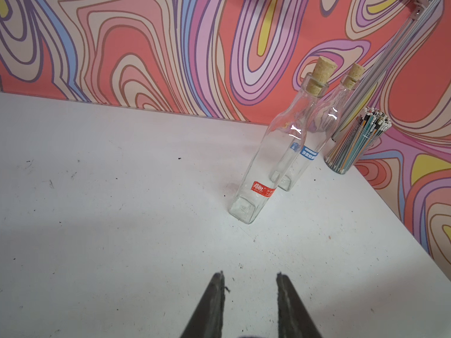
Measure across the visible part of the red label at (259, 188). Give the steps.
Physical size ~ 3.4 cm
Opposite edges: (252, 185), (272, 194)
Apparent size = sqrt((272 - 252)**2 + (194 - 185)**2) = 22 px
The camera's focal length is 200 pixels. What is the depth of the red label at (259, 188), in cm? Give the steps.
Distance = focal length * physical size / apparent size = 200 * 3.4 / 22 = 30.9 cm
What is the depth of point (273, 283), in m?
0.322
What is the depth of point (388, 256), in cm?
46.7
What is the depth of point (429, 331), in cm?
37.5
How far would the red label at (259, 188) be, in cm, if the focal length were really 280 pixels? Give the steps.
Distance = focal length * physical size / apparent size = 280 * 3.4 / 22 = 43.3 cm
